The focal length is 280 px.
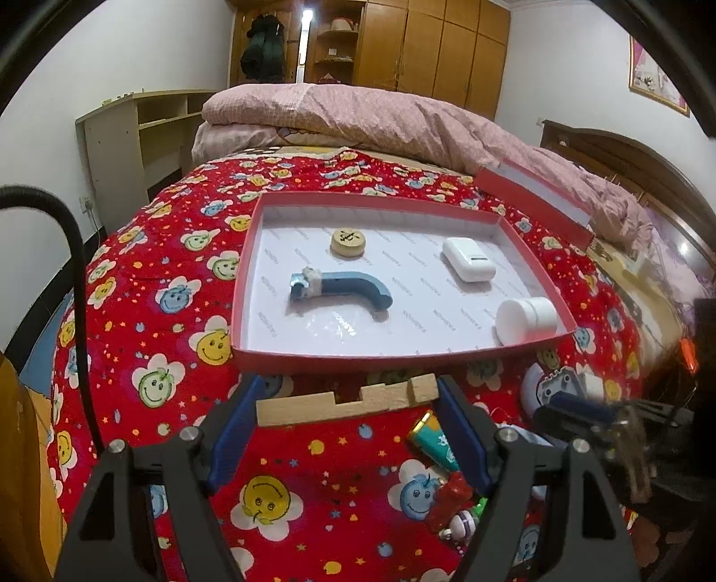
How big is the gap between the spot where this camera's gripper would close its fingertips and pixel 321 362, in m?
0.021

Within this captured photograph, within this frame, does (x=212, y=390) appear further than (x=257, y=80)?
No

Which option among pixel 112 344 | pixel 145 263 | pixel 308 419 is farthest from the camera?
pixel 145 263

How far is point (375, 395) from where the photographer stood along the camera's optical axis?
10.6 centimetres

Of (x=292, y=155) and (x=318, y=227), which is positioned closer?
(x=318, y=227)

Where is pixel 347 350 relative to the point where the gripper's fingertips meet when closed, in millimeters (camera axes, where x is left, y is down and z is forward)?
(-1, -5, 49)

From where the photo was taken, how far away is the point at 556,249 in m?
0.301

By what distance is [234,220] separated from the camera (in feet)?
0.861

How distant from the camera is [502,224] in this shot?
0.939 feet

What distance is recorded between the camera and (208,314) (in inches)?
7.24

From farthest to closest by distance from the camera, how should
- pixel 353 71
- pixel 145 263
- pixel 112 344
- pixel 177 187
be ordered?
pixel 353 71 > pixel 177 187 > pixel 145 263 > pixel 112 344

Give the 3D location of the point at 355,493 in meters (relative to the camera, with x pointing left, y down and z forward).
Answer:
(-0.005, 0.103, 0.126)

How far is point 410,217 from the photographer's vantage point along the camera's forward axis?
27.8 cm

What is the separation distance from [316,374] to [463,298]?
0.144m

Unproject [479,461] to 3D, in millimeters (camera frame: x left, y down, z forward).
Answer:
(-40, 47, 66)

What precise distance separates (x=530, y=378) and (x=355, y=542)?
16.6cm

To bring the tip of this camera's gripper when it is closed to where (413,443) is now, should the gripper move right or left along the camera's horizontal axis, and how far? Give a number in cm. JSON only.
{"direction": "right", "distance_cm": 4.1}

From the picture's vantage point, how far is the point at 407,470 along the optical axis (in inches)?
5.39

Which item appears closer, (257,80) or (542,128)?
(542,128)

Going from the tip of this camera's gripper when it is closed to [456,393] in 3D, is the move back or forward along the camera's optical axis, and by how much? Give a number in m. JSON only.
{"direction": "back", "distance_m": 0.034}

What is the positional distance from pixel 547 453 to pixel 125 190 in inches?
59.84

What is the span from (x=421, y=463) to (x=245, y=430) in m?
0.107

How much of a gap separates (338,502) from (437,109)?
0.972 m

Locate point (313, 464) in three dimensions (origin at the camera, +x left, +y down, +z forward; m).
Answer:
(0.018, 0.089, 0.134)

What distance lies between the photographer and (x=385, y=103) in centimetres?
67.1

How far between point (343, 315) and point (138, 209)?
4.415 ft

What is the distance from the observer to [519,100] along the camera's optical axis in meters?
1.780
